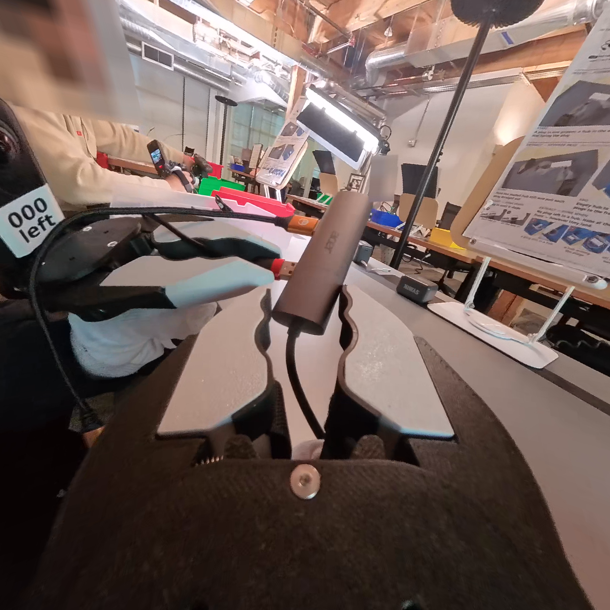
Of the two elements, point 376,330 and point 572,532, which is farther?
point 572,532

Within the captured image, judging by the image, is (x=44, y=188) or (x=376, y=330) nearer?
(x=376, y=330)

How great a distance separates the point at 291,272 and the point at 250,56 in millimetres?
6890

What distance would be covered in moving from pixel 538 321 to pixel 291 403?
4.256m

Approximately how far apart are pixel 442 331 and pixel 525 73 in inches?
208.52

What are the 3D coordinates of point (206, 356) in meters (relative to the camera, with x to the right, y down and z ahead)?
(-0.032, 0.017, 0.083)

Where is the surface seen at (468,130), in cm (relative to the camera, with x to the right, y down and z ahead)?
(269.4, -287.8, 421.9)

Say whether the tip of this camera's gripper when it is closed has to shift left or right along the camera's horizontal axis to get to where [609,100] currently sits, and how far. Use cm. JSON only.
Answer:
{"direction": "right", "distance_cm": 50.5}

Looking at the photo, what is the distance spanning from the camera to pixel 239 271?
0.452 feet

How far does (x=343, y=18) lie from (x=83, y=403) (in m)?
5.667

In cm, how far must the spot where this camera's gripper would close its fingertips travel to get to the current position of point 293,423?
13.8

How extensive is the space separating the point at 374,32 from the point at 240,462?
20.713ft

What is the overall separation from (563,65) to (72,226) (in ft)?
18.649

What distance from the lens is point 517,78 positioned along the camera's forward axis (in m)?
3.613

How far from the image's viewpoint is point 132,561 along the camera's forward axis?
0.132 ft

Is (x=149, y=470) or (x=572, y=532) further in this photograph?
(x=572, y=532)

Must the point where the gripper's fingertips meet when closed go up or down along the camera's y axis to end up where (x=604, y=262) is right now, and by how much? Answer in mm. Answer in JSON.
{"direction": "up", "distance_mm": 56}

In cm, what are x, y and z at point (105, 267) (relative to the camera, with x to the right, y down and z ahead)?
(-11.9, -2.2, 15.3)

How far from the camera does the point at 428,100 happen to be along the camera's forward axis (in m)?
4.736

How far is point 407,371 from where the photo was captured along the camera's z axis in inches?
3.11

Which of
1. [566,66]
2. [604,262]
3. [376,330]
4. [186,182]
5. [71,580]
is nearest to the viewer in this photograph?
[71,580]

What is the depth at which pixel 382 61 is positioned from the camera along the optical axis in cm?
367.0

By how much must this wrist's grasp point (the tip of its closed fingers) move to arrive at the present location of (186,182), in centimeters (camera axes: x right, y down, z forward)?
(-39.2, -39.8, 70.4)

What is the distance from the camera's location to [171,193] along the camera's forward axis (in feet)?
1.948

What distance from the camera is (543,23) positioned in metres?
2.300

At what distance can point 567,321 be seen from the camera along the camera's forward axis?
1.718 meters

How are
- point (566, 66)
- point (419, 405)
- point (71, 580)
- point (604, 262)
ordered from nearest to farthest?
point (71, 580), point (419, 405), point (604, 262), point (566, 66)
